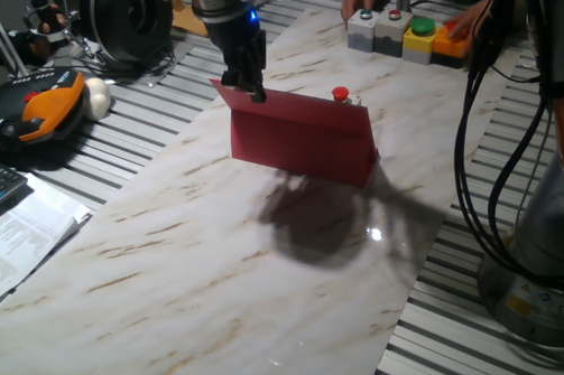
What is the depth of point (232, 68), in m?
0.75
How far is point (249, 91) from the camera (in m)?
0.79
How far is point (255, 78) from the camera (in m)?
0.80
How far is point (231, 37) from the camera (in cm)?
71.7
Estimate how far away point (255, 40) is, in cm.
77.1
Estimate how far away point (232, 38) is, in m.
0.72
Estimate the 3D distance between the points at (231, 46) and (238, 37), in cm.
1.7
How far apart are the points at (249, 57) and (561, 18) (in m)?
0.43
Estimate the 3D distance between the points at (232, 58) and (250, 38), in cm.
3.9
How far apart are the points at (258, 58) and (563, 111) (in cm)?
45.9
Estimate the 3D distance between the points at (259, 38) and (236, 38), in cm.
9.5
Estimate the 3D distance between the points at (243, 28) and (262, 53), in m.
0.10
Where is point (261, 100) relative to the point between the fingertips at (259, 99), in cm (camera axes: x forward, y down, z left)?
-1.5, 0.5, -0.5
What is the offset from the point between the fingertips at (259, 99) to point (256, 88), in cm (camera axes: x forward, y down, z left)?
-3.2, -1.0, 0.1
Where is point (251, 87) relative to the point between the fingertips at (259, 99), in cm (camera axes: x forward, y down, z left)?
-5.9, -0.6, 0.5
